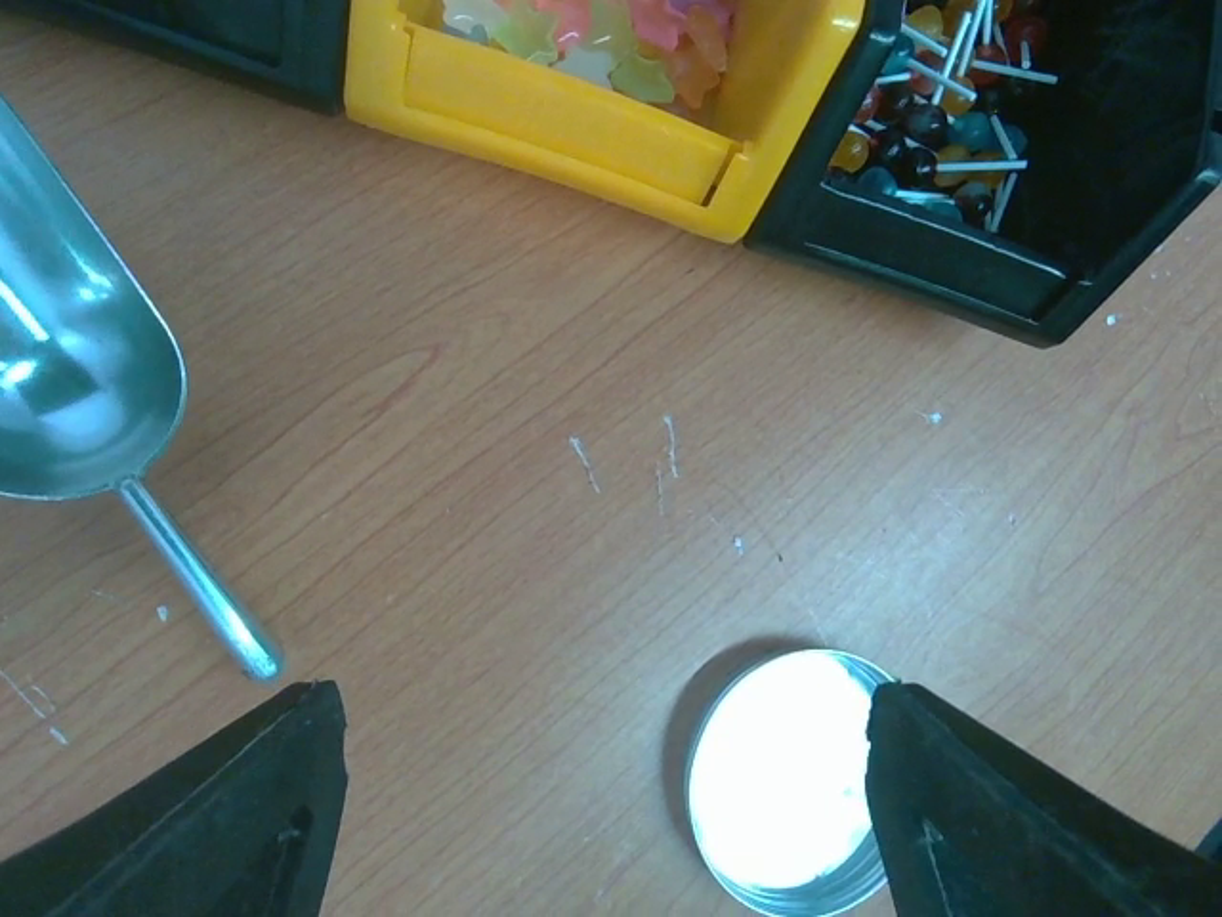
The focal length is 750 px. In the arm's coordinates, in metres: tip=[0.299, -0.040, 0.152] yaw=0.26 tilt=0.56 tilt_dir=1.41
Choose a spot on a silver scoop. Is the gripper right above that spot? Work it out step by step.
Silver scoop: at (90, 362)
Where the gripper would land: (497, 606)
Offset right in the picture ≈ -0.108 m
Offset up in the picture ≈ 0.068 m
Picture right, in the arm's axes = (cos(yaw), sin(yaw)) = (cos(0.26), sin(0.26)) = (0.966, 0.257)
Picture up, in the arm's axes = (-sin(yaw), cos(yaw)) = (-0.257, 0.966)
Move = offset right × picture right + offset up × picture up = -0.108 × (0.966, 0.257) + 0.068 × (-0.257, 0.966) = (-0.122, 0.038) m
Goal = tip + move = (0.299, -0.040) + (-0.122, 0.038) = (0.177, -0.002) m
Distance to move = √((-0.122)² + 0.038²) = 0.128 m
Lined up (within 0.02 m)? 0.128 ≥ 0.02, so no
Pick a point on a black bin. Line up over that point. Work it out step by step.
Black bin: at (1127, 144)
Where the gripper would land: (497, 606)
Offset right in the picture ≈ 0.191 m
Offset up in the picture ≈ 0.144 m
Picture right, in the arm's axes = (cos(yaw), sin(yaw)) = (cos(0.26), sin(0.26)) = (0.966, 0.257)
Picture up, in the arm's axes = (-sin(yaw), cos(yaw)) = (-0.257, 0.966)
Move = offset right × picture right + offset up × picture up = 0.191 × (0.966, 0.257) + 0.144 × (-0.257, 0.966) = (0.147, 0.188) m
Goal = tip + move = (0.299, -0.040) + (0.147, 0.188) = (0.446, 0.148) m
Distance to move = √(0.147² + 0.188²) = 0.239 m
Lined up already (within 0.02 m)? 0.239 ≥ 0.02, so no
